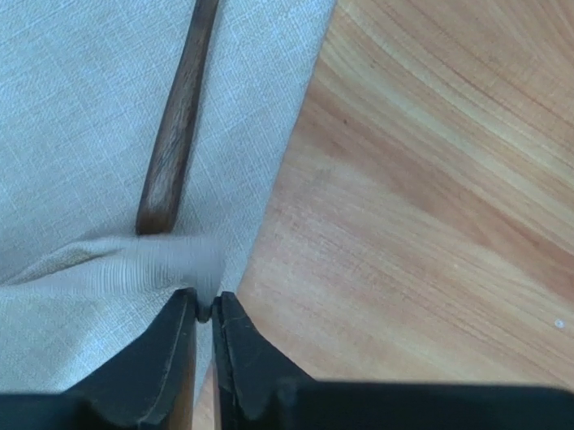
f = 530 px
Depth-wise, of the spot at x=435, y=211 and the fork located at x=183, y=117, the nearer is the fork located at x=183, y=117.
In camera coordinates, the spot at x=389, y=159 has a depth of 18.0 cm.
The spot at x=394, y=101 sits 17.7 cm from the camera.
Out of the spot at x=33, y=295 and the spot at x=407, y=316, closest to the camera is the spot at x=33, y=295.
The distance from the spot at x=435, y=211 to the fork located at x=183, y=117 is 9.0 cm.
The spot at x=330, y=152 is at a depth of 17.6 cm.
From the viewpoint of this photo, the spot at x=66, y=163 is 15.8 cm away.
